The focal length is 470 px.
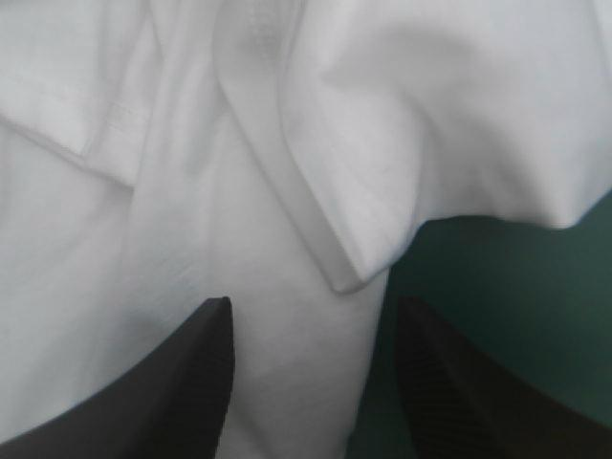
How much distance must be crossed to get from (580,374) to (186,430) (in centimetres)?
10.3

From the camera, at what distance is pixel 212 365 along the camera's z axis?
0.101 meters

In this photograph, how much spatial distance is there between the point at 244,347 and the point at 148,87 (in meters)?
0.091

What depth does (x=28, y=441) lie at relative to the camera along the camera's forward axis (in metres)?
0.063

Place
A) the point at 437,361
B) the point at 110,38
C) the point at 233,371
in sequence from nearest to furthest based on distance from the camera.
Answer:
the point at 437,361 < the point at 233,371 < the point at 110,38

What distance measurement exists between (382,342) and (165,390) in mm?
77

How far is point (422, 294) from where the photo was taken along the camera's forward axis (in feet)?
0.449

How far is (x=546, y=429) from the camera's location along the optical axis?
0.214 feet

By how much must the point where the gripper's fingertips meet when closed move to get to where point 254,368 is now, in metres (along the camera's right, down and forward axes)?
(-0.016, 0.013, 0.011)

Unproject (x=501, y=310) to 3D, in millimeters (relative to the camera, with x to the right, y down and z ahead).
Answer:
(54, 29, 132)

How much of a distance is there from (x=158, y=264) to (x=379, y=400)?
76 mm

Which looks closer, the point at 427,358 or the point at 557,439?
the point at 557,439

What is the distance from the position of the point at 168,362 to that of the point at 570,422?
0.065 m

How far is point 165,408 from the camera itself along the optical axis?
72 millimetres

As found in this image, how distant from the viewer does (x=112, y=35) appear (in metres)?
0.166

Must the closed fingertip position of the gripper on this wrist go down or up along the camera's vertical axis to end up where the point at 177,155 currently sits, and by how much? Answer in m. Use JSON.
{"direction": "up", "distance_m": 0.048}

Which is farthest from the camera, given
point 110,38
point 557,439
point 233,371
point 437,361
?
point 110,38

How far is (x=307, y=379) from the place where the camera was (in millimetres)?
131

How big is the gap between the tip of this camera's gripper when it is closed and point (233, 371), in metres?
0.022

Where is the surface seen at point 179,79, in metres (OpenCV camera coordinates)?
(-0.039, -0.039, 0.146)

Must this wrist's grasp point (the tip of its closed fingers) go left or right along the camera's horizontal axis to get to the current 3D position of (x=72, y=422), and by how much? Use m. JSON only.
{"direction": "left", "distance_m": 0.035}

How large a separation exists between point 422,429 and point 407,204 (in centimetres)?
5.2

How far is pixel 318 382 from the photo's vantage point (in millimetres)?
131

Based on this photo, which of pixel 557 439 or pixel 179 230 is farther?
pixel 179 230

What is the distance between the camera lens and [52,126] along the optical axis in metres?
0.164

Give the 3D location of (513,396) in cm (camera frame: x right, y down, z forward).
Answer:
(3.3, 3.0, 7.5)

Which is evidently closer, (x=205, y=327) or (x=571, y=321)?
(x=205, y=327)
